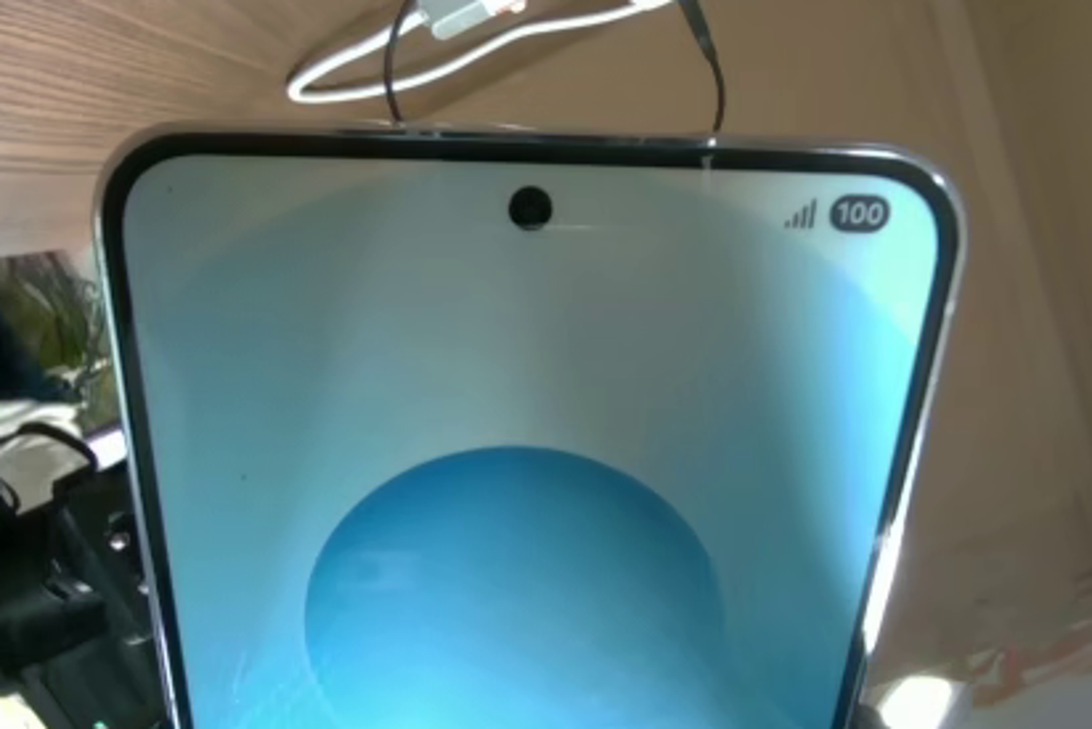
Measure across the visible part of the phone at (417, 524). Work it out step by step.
True size ~ 6.8 cm
Edge pixels: (141, 524), (899, 524)
Size in pixels = 899 - 141 = 758 px
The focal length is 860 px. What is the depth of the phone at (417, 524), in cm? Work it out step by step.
Depth = focal length * true size / size in pixels = 860 * 6.8 / 758 = 7.7 cm
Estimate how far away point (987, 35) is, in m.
0.744
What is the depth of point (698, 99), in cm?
80.6
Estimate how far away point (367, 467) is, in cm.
7.5
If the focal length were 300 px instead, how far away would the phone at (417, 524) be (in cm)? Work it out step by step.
Depth = focal length * true size / size in pixels = 300 * 6.8 / 758 = 2.7 cm
